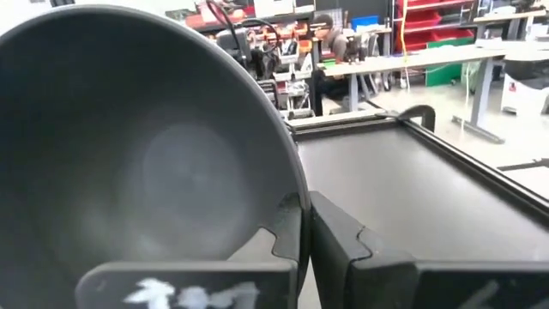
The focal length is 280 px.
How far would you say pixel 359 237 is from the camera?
0.068 meters

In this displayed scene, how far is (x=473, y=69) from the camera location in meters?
3.241

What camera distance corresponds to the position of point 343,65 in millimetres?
2494

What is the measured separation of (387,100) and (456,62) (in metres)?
1.406

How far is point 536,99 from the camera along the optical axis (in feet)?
9.017

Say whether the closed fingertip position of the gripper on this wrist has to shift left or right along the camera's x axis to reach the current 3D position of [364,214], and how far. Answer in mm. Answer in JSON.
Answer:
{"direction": "right", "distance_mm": 123}

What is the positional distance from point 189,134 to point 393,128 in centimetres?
67.1

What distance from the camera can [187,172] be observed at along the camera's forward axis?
0.502 ft

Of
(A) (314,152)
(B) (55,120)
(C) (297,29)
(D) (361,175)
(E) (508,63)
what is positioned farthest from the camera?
(E) (508,63)

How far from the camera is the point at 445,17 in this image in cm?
386.1

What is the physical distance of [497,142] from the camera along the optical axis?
2458 millimetres

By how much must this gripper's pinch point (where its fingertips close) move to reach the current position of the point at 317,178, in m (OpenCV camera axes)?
(0.070, 0.026, 0.421)

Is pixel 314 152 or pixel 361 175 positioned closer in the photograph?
pixel 361 175

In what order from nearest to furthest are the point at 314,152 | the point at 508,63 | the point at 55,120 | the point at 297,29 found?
the point at 55,120 < the point at 314,152 < the point at 297,29 < the point at 508,63

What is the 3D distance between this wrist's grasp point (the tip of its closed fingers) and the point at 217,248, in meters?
0.067

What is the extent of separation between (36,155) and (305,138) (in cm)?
62.6

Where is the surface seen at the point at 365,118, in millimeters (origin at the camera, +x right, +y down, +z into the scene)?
(250, -104, 769)

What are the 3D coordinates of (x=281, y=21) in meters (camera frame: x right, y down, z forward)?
(0.050, -1.034, 2.143)

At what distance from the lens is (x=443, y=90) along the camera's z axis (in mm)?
3996

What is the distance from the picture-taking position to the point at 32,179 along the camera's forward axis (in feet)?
0.453

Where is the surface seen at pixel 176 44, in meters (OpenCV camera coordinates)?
(-0.040, -0.045, 0.112)

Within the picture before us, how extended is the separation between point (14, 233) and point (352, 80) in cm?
272.7

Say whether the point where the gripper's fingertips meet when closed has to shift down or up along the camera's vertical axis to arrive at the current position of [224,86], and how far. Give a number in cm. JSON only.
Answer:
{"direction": "up", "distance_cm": 4.9}

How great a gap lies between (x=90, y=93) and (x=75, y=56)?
22 mm

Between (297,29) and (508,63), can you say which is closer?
(297,29)

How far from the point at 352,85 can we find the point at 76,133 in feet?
8.872

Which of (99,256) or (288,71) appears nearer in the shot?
(99,256)
